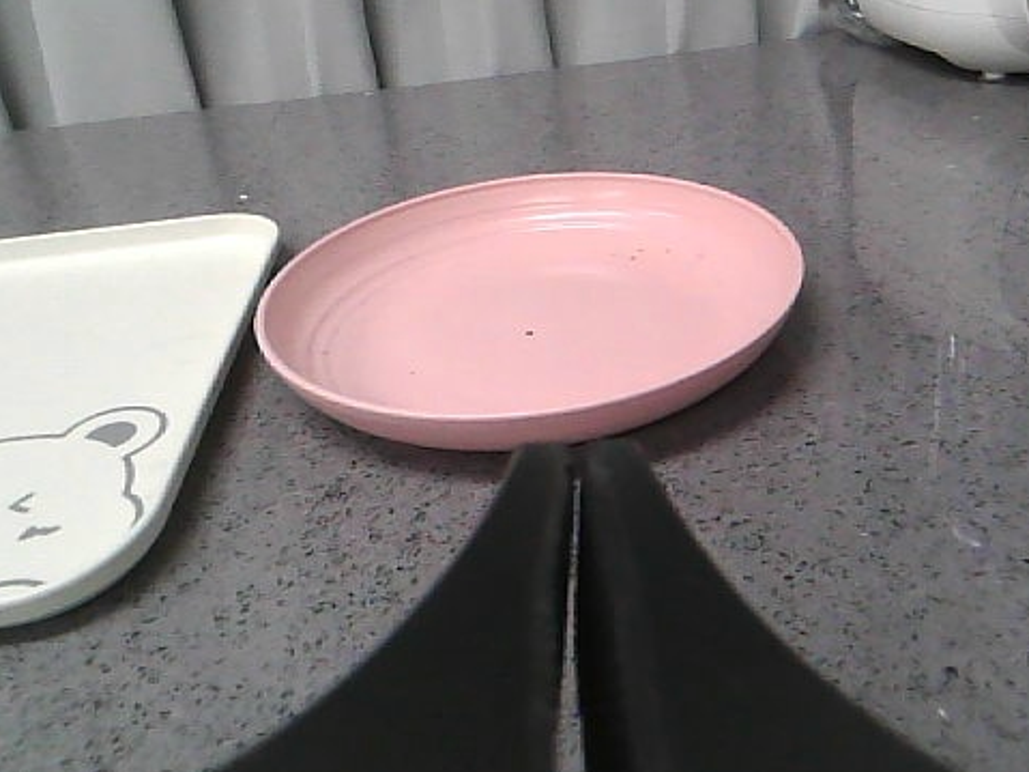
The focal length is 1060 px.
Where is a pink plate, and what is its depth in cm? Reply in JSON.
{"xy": [559, 308], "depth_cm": 41.0}
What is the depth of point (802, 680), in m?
0.07
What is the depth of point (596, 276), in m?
0.43
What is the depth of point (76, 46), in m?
0.74
